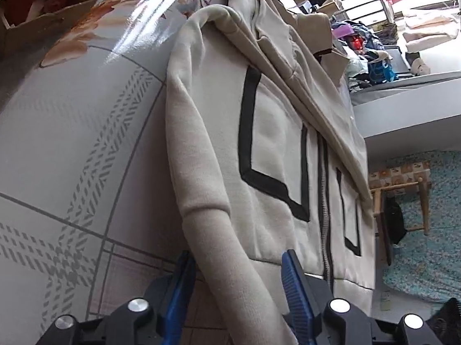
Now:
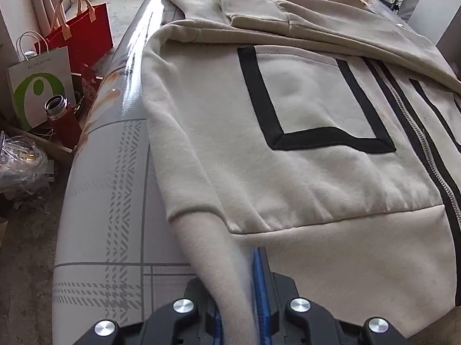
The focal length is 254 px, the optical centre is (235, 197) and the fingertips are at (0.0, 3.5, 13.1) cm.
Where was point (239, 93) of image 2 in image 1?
[234, 108]
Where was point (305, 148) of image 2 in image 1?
[261, 191]
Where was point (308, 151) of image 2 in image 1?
[262, 194]
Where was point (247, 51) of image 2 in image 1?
[254, 73]
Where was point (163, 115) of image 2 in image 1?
[188, 98]
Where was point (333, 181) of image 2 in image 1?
[270, 228]
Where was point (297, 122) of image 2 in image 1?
[262, 163]
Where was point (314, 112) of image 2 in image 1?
[278, 164]
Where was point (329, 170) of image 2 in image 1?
[269, 218]
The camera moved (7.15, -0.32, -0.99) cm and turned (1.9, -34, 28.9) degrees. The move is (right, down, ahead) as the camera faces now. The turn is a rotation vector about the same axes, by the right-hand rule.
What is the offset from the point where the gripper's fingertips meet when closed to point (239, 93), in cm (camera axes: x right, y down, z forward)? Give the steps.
Match in image 1: (234, 108)
Lens distortion: small
Corrected for the turn = (234, 108) rotated by (-1.9, 34, -28.9) degrees = (344, 78)
Disparity in x = 344 − 239 = 105 px
Pixels from centre = 344 − 235 = 109 px
Depth = (focal length × move right − pixels from centre × move ahead) ÷ disparity = (254 × 7.15 − 109 × (-0.99)) ÷ 105 = (1816.1 − (-107.91)) ÷ 105 = 1924.01 ÷ 105 = 18.3 cm
Right of the camera ≈ 0.4 cm
Down from the camera ≈ -8.1 cm
From the fingertips = (right, down, depth) − fingertips = (0.4, -8.1, 18.3) − (0.0, 3.5, 13.1) = (0.4, -11.6, 5.2) cm
Between the fingers? no
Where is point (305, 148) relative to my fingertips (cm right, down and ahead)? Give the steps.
Match in image 1: (261, 191)
Lens distortion: small
Corrected for the turn = (261, 191) rotated by (-1.9, 34, -28.9) degrees = (432, 138)
Disparity in x = 432 − 305 = 127 px
Pixels from centre = 432 − 235 = 197 px
Depth = (focal length × move right − pixels from centre × move ahead) ÷ disparity = (254 × 7.15 − 197 × (-0.99)) ÷ 127 = (1816.1 − (-195.03)) ÷ 127 = 2011.13 ÷ 127 = 15.8 cm
Right of the camera ≈ 4.6 cm
Down from the camera ≈ -3.2 cm
From the fingertips = (right, down, depth) − fingertips = (4.6, -3.2, 15.8) − (0.0, 3.5, 13.1) = (4.6, -6.7, 2.7) cm
Between the fingers? no
